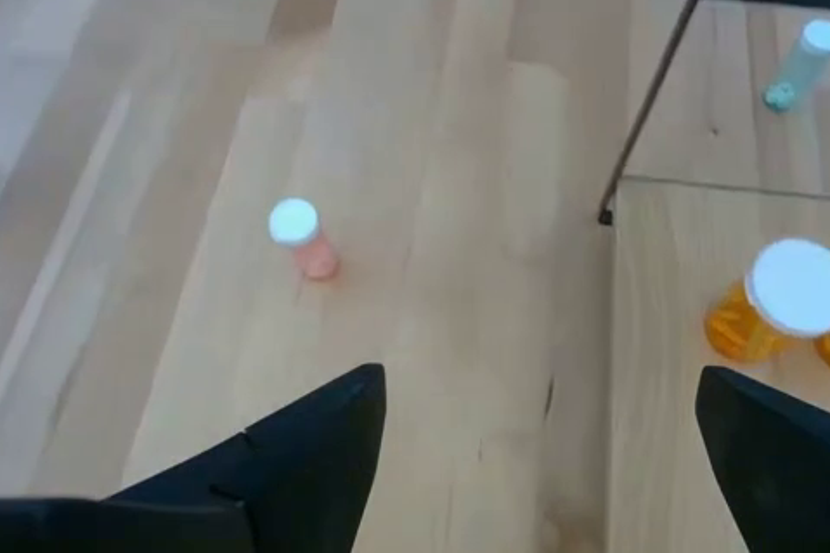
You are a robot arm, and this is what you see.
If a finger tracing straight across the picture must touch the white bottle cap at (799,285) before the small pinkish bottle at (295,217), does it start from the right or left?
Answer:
right
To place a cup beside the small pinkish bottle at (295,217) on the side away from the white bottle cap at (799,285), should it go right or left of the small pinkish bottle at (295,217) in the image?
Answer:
left
